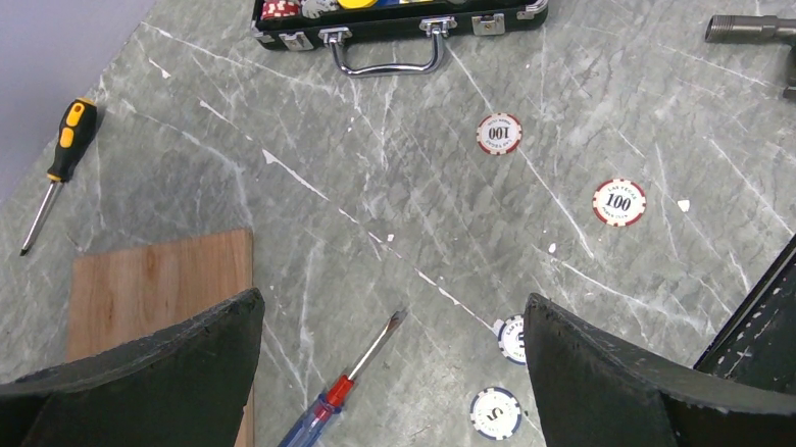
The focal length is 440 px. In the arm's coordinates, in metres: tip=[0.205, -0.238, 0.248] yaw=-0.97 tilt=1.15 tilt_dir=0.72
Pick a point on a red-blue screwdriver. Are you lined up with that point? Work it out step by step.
Red-blue screwdriver: at (312, 429)
Where the gripper would land if lowered vertically: (473, 336)
Gap right in the image ≈ -0.136 m
Gap up in the image ≈ -0.079 m
Image right, in the arm's axes = (cos(yaw), sin(yaw)) = (cos(-0.97), sin(-0.97)) = (0.565, -0.825)
Image up, in the arm's axes = (-sin(yaw), cos(yaw)) = (0.825, 0.565)
Move = gap right × image right + gap up × image up = -0.136 × (0.565, -0.825) + (-0.079) × (0.825, 0.565) = (-0.142, 0.068) m
New position = tip + move = (0.205, -0.238) + (-0.142, 0.068) = (0.063, -0.170) m
Distance to move = √((-0.142)² + 0.068²) = 0.157 m
Lined up (within 0.02 m)? 0.157 ≥ 0.02, so no
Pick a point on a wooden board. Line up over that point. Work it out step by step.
Wooden board: at (153, 296)
Where the gripper would land if lowered vertically: (473, 336)
Gap right in the image ≈ -0.325 m
Gap up in the image ≈ 0.039 m
Image right, in the arm's axes = (cos(yaw), sin(yaw)) = (cos(-0.97), sin(-0.97)) = (0.565, -0.825)
Image up, in the arm's axes = (-sin(yaw), cos(yaw)) = (0.825, 0.565)
Move = gap right × image right + gap up × image up = -0.325 × (0.565, -0.825) + 0.039 × (0.825, 0.565) = (-0.151, 0.290) m
New position = tip + move = (0.205, -0.238) + (-0.151, 0.290) = (0.054, 0.052) m
Distance to move = √((-0.151)² + 0.290²) = 0.327 m
Already lined up (within 0.02 m)? 0.327 ≥ 0.02, so no
